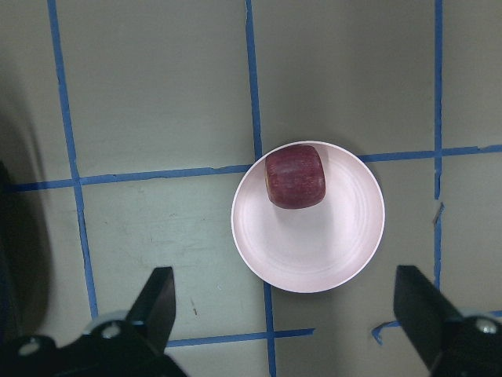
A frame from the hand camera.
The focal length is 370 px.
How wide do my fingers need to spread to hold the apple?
6 centimeters
